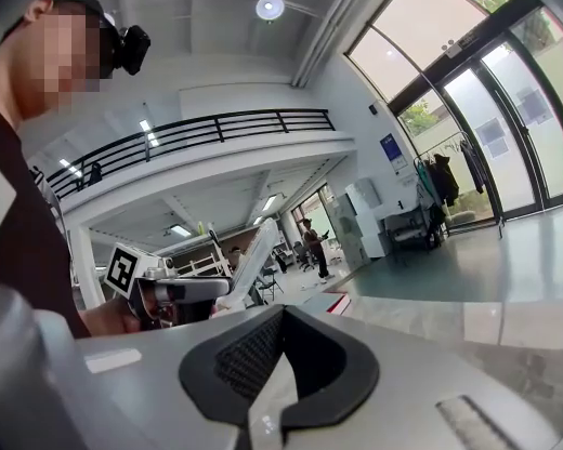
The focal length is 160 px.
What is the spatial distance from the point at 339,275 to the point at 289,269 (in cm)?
243.0

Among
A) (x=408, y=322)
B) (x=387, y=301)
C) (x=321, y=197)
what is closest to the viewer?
(x=408, y=322)

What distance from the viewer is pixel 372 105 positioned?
2.505 m

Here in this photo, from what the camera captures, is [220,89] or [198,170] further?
[220,89]

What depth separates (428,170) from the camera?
1.945 metres

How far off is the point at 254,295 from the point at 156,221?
289.3 centimetres

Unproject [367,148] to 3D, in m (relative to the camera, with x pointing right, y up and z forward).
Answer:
(1.812, 1.620, 3.031)

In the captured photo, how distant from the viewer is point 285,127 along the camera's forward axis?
9.992ft

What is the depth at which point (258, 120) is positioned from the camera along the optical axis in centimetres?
294.6

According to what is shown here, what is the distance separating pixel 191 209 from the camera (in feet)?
12.013

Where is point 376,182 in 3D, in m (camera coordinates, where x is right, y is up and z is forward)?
(2.005, 0.911, 3.116)

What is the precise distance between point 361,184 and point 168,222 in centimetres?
463.6

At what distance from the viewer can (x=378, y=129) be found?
2.650 m

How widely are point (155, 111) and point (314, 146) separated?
4745 millimetres

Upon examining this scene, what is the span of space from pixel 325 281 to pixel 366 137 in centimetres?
342.2

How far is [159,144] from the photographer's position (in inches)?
88.52

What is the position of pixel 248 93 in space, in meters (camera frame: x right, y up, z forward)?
(-0.782, 3.043, 3.160)

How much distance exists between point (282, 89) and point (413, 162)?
11.600ft

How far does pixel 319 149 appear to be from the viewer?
116.85 inches

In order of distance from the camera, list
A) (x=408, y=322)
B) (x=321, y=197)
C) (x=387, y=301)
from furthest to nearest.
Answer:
(x=321, y=197)
(x=387, y=301)
(x=408, y=322)

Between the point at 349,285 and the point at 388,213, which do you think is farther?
the point at 388,213

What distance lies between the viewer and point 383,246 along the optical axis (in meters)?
2.918
